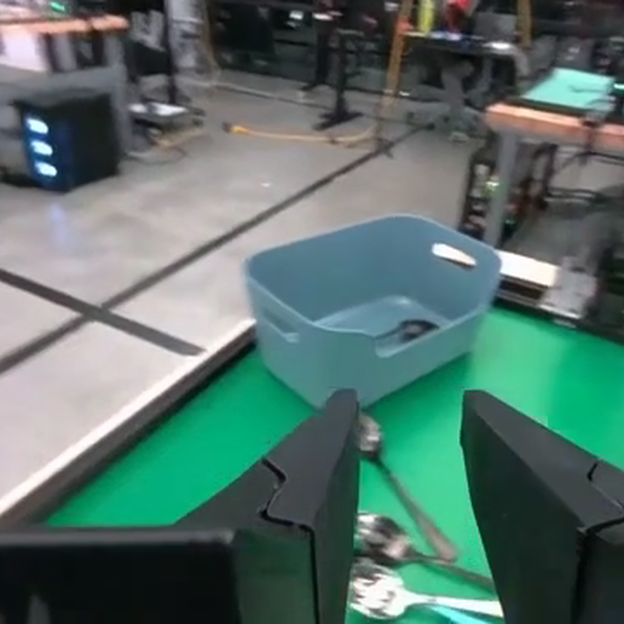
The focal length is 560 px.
Operator: To centre the handle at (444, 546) in a zoomed-in view, which direction should the view window pan, right or left?
Robot: right
Operator: Would the handle be on the right or left hand side of a person looking over the camera's shoulder?
Robot: right
